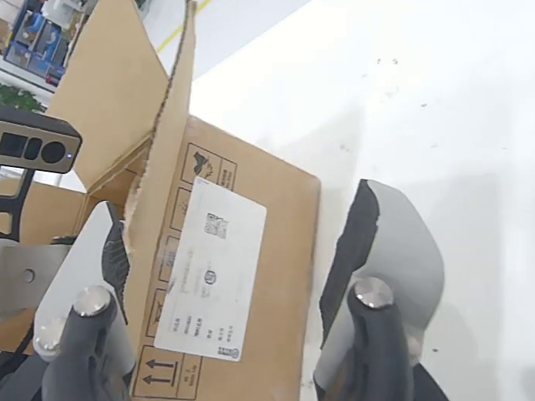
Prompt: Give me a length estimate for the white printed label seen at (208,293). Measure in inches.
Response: It's about 4.9 inches long.

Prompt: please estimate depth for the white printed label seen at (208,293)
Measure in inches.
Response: That's 10.7 inches.

